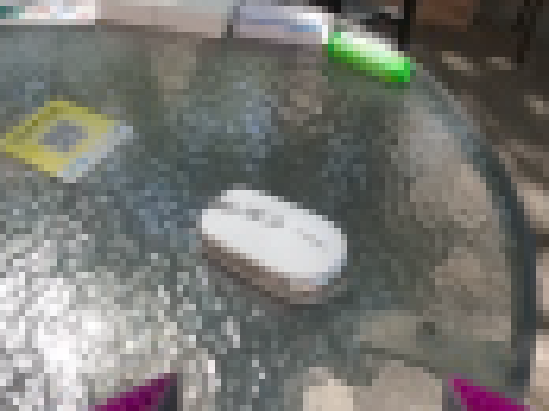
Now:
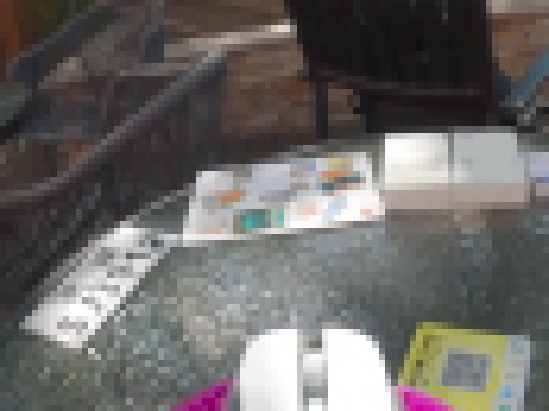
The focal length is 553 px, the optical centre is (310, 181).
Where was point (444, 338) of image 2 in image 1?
[65, 111]
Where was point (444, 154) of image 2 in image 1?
out of view
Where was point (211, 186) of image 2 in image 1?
out of view
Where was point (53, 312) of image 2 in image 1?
out of view
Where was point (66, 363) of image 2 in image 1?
out of view
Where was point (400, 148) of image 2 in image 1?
out of view
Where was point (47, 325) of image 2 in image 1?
out of view
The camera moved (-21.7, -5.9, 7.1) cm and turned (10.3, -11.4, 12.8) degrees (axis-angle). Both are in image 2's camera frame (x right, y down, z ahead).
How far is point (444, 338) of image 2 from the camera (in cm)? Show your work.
Same point in image 1: (65, 111)
Lens distortion: too large to triangulate
Depth by eye ≈ 39.9 cm
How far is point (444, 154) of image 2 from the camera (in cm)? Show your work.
Same point in image 1: out of view, so can't triangulate
Depth by eye ≈ 58.6 cm
